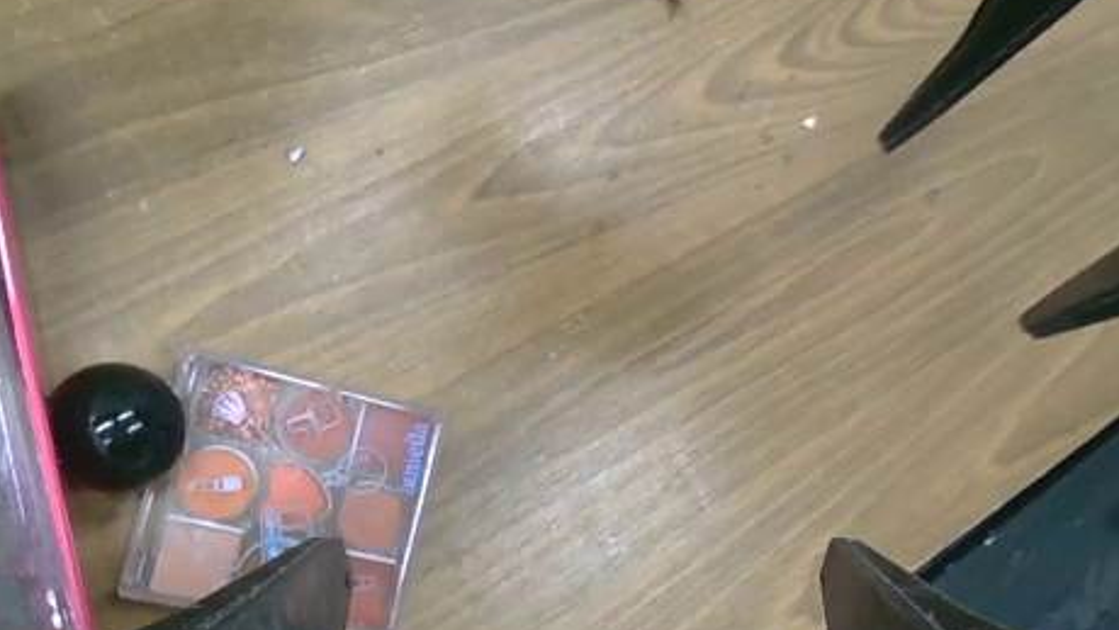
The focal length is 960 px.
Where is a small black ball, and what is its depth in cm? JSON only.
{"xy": [117, 419], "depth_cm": 21.3}
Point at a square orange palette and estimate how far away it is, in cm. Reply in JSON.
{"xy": [290, 460], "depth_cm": 25.7}
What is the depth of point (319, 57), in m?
0.267
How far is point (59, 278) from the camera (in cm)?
23.8
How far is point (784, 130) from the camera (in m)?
0.333
